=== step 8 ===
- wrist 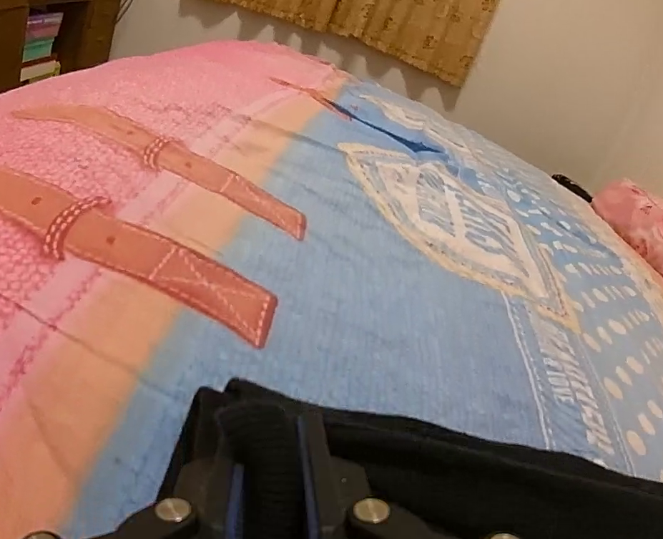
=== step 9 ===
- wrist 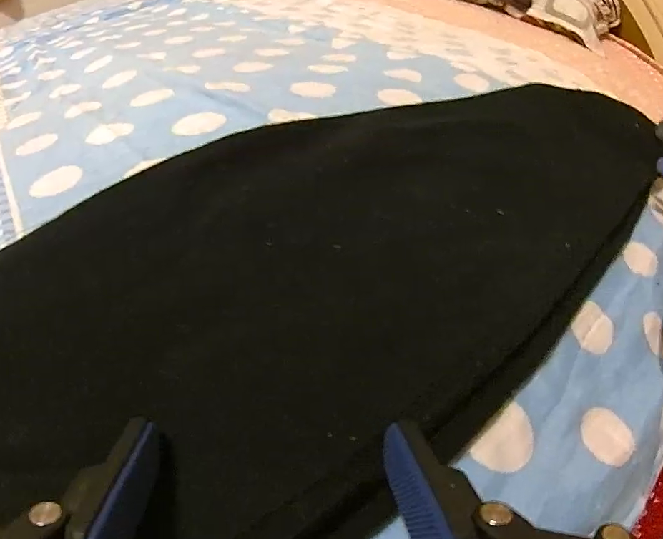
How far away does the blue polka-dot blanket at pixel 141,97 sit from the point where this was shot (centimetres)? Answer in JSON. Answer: {"value_cm": 28.4}
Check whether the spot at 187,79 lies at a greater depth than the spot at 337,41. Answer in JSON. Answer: {"value": false}
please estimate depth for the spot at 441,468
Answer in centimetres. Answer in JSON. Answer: {"value_cm": 8.9}
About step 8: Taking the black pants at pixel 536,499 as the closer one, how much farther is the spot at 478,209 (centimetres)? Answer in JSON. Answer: {"value_cm": 48.4}
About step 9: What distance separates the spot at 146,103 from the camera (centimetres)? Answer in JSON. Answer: {"value_cm": 27.5}
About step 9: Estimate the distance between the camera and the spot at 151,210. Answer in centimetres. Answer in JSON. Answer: {"value_cm": 16.2}
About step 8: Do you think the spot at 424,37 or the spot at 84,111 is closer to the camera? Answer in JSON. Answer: {"value": "spot at 84,111"}
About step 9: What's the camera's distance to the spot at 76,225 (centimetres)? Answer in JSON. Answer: {"value_cm": 15.3}
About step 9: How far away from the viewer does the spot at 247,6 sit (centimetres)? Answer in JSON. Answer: {"value_cm": 57.5}
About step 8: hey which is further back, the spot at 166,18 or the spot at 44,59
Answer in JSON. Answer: {"value": "spot at 166,18"}
